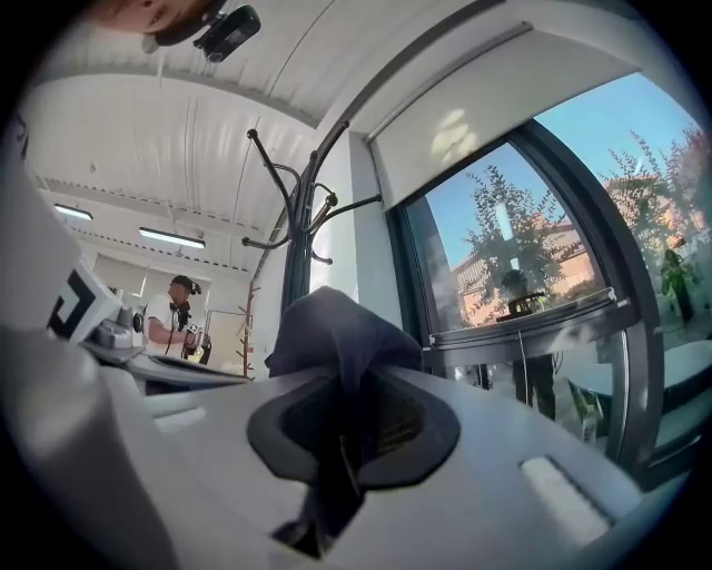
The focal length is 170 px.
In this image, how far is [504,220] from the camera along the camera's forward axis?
1.505 feet

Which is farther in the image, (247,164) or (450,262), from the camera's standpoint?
(247,164)

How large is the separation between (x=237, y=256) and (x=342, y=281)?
11.470ft

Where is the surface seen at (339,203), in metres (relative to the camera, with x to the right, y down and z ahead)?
(-0.094, -0.398, 0.798)

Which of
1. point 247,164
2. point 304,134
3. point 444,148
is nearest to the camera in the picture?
point 444,148

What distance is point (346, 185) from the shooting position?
79.1 cm

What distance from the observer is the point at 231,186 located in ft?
5.177

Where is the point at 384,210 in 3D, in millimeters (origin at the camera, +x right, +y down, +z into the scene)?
(133, -363, 814)

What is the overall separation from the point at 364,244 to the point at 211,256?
12.955 feet

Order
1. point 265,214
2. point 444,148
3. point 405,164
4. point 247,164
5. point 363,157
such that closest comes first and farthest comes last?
1. point 444,148
2. point 405,164
3. point 363,157
4. point 247,164
5. point 265,214

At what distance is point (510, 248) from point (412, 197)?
1.658 feet

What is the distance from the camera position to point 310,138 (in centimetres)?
111.5

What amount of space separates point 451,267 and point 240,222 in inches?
109.66

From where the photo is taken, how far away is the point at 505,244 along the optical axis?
452 millimetres

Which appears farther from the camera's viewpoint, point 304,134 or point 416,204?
point 304,134

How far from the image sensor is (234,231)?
215.7 centimetres

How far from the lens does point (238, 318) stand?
10.251ft

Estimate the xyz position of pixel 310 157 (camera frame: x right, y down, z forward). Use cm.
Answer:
(-15.6, -40.9, 46.6)

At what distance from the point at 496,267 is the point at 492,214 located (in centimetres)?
20.4

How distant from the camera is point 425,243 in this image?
27.66 inches

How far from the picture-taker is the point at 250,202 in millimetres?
1855

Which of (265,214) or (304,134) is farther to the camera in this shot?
(265,214)

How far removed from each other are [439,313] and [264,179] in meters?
2.131
